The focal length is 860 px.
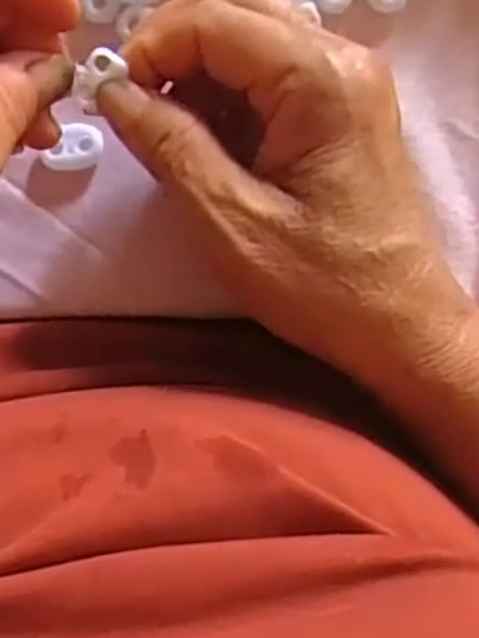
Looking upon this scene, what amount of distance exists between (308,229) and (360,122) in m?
0.031

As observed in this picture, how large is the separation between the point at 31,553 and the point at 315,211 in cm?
11.7

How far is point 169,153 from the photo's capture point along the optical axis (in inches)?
9.75

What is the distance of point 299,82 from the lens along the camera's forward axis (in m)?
0.238

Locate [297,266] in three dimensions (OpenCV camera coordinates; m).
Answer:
(0.016, -0.014, 0.242)

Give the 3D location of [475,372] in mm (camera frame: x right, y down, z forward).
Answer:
(68, 16, 258)

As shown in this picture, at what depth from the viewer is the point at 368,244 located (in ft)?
0.798

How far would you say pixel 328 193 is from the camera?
0.778 ft

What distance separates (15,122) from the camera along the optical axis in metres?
0.237

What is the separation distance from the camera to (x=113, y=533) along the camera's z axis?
21.2cm

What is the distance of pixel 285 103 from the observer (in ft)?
0.792

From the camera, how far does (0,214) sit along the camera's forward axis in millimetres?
304

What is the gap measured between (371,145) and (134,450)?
0.104 meters

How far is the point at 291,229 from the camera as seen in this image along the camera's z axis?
0.239m

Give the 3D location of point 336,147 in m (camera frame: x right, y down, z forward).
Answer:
(0.025, -0.045, 0.237)
